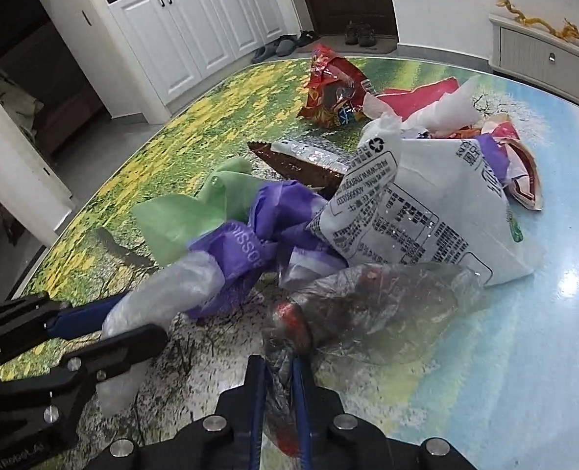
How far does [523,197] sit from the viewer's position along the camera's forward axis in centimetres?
14.1

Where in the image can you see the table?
(576, 339)

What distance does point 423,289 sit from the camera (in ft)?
0.38

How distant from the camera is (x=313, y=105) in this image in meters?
0.24

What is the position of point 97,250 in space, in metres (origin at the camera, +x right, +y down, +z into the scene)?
(-0.177, 0.007, 0.238)

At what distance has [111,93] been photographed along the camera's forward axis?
182.0cm

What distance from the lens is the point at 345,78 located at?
20.7cm

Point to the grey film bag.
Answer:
[370,309]

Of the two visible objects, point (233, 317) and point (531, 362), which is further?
point (233, 317)

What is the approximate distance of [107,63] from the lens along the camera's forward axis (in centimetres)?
149.3

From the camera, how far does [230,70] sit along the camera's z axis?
6.691 ft

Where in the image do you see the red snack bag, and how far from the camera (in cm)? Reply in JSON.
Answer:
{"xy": [331, 89], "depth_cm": 20.7}

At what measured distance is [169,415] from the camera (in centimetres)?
12.2

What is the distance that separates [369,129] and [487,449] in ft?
0.43

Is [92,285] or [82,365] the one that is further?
[92,285]

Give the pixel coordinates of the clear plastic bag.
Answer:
(159, 294)

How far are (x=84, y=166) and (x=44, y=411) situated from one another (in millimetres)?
2398

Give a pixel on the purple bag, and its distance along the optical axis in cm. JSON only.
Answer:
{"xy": [242, 250], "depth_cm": 12.9}

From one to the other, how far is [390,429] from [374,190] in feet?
0.31

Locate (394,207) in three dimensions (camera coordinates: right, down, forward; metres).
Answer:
(0.042, -0.012, 0.116)

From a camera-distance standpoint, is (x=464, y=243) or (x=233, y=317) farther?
(x=233, y=317)

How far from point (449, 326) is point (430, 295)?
0.83 inches

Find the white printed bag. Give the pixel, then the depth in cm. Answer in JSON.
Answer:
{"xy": [419, 211], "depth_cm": 11.6}
